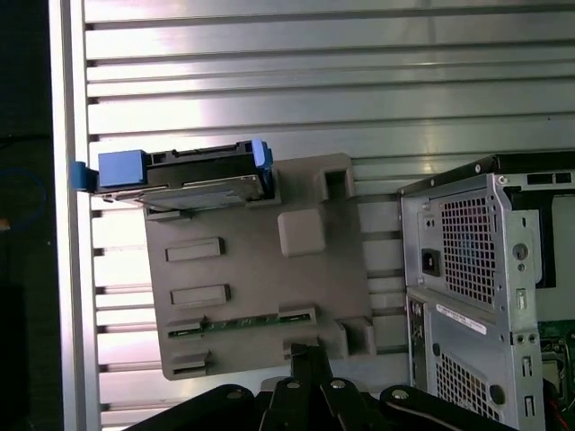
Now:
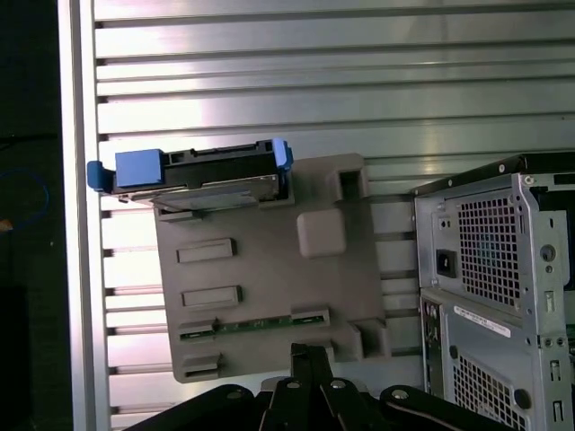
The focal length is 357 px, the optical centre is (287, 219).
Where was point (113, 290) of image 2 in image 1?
[103, 289]
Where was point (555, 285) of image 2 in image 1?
[527, 282]
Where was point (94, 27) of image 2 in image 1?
[85, 29]
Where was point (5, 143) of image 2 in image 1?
[3, 143]
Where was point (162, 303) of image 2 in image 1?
[151, 302]
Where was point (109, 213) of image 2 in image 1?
[99, 212]
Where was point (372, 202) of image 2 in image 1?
[359, 202]
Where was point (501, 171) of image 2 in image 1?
[477, 171]
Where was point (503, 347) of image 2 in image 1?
[480, 344]
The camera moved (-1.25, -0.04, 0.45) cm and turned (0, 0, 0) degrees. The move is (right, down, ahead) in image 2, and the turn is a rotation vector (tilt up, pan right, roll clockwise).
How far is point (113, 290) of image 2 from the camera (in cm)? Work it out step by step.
Same point in image 1: (103, 289)
Lens distortion: small
Without the rotation = (103, 289) rotated by (0, 0, 0) degrees = (103, 289)
Parallax in x = 103 - 113 = -10 px
Pixels from centre = 103 - 287 = -184 px
Depth = (focal length * move right - pixels from centre * move ahead) / parallax = (357 * (-1.25) - (-184) * 0.45) / (-10) = (-446.25 - (-82.8)) / (-10) = -363.45 / (-10) = 36.3 cm
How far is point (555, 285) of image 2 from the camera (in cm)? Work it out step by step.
Same point in image 1: (527, 282)
Lens distortion: small
Without the rotation = (527, 282) rotated by (0, 0, 0) degrees = (527, 282)
Parallax in x = 527 - 555 = -28 px
Pixels from centre = 527 - 287 = 240 px
Depth = (focal length * move right - pixels from centre * move ahead) / parallax = (357 * (-1.25) - 240 * 0.45) / (-28) = (-446.25 - 108) / (-28) = -554.25 / (-28) = 19.8 cm
